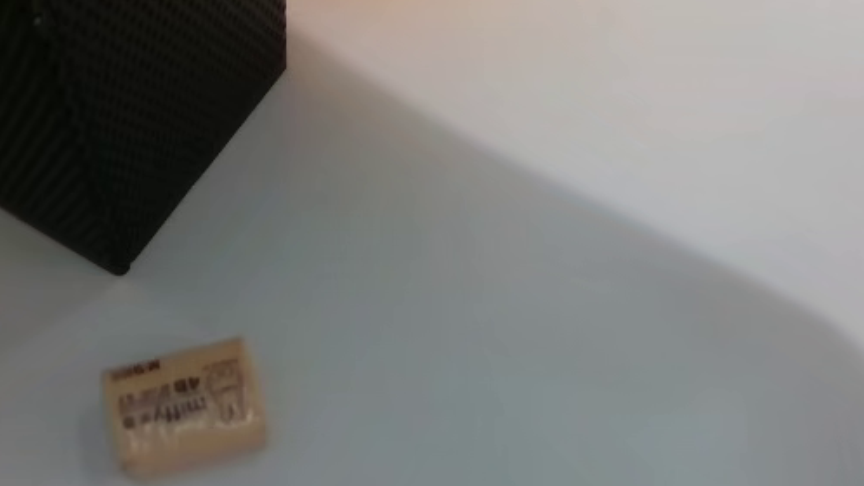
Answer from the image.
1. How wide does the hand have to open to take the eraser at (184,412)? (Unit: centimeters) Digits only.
3.2
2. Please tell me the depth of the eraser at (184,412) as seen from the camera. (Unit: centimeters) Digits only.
22.1
